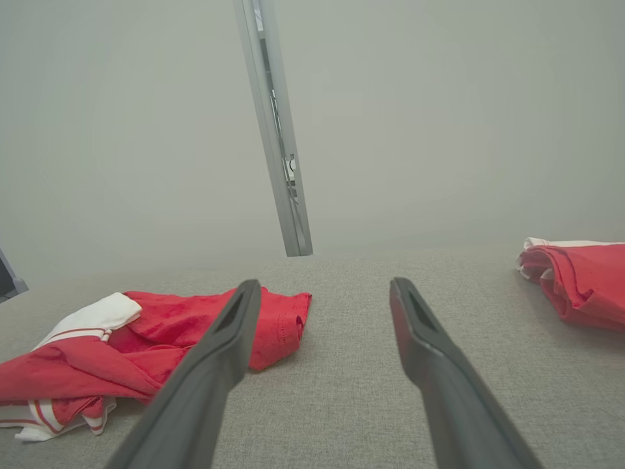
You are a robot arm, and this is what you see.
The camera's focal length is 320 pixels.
Depth comparison between the point at x=364, y=178 and the point at x=401, y=395: which is farther?
Answer: the point at x=364, y=178
Check whether the distance from the camera to the point at x=504, y=73 is below 50 centimeters. Return a boolean.
Answer: false
Which of these two is further from the camera: the point at x=314, y=451, the point at x=508, y=165?
Answer: the point at x=508, y=165
What is the direct line distance between the point at x=364, y=178 and the point at x=250, y=54? I need it in centimetres.
Answer: approximately 35.2 centimeters
Please give distance of the point at x=314, y=451 from the point at x=504, y=73. I need it in centimetres.
Answer: approximately 71.1 centimeters
What's the 3D distance the point at x=589, y=158 to the point at x=508, y=165? I need it in centimetres.
Answer: approximately 15.2 centimeters
